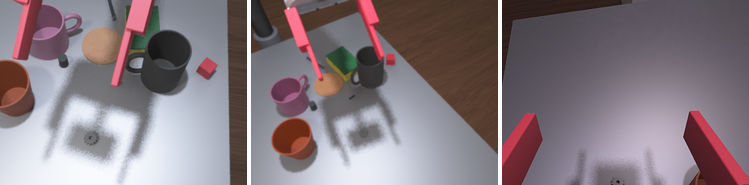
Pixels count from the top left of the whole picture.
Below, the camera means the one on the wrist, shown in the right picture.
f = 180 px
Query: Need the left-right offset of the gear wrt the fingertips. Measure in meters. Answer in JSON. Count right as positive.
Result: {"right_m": 0.003}
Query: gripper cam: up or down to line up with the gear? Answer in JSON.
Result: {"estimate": "down"}
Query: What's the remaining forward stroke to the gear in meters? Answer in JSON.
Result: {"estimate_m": 0.129}
